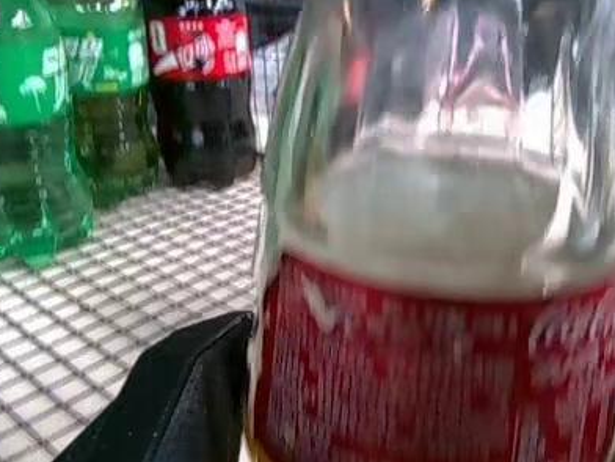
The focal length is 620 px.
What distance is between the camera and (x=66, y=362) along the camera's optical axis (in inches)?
9.28

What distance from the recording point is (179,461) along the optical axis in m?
0.07

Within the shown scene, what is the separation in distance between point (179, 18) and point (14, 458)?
244mm

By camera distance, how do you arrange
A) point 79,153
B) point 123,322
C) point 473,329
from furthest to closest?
point 79,153, point 123,322, point 473,329

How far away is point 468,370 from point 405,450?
0.01m

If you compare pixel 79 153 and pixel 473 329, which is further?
pixel 79 153

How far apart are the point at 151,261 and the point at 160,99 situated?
0.11m

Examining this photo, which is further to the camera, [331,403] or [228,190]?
[228,190]

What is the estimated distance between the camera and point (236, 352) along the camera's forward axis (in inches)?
3.48

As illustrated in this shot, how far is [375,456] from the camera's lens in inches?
2.62

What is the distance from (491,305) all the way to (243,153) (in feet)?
1.16

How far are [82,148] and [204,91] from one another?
0.07 meters

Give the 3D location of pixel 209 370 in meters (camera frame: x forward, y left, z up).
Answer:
(0.082, 0.013, -0.018)

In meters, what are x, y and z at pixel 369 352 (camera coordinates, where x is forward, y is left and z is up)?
(0.065, -0.007, -0.013)

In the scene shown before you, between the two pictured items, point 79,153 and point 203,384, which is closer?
point 203,384

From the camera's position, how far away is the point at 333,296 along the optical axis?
6.7 centimetres

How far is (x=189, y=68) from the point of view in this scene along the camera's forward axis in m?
0.36

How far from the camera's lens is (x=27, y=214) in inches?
11.73

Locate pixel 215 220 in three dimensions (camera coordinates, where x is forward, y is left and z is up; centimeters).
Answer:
(35.9, 5.0, 0.5)

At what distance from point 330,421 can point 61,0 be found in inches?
12.22

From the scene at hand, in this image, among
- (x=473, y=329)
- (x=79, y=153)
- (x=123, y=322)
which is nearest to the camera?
(x=473, y=329)

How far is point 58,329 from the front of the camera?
0.843ft

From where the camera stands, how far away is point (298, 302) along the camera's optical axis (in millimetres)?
70
